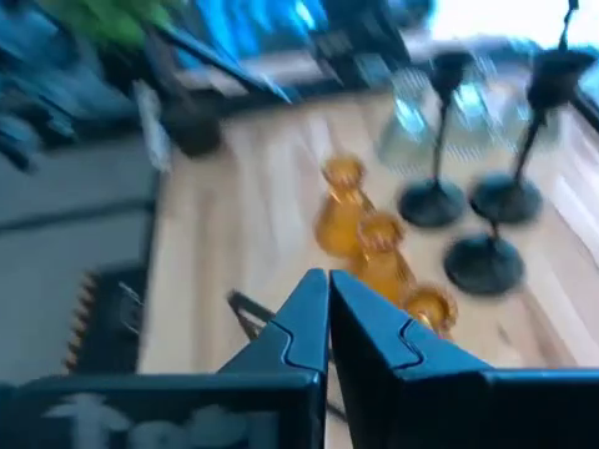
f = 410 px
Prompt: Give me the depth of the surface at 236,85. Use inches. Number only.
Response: 33.1

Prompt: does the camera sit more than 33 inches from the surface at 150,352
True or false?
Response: false

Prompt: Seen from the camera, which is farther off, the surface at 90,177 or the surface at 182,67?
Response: surface at 90,177

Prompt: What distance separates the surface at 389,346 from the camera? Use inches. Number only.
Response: 2.6

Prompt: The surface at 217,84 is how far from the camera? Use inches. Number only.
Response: 33.8

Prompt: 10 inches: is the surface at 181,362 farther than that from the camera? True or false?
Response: true

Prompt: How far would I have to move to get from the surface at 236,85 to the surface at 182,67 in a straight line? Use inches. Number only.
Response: 5.1

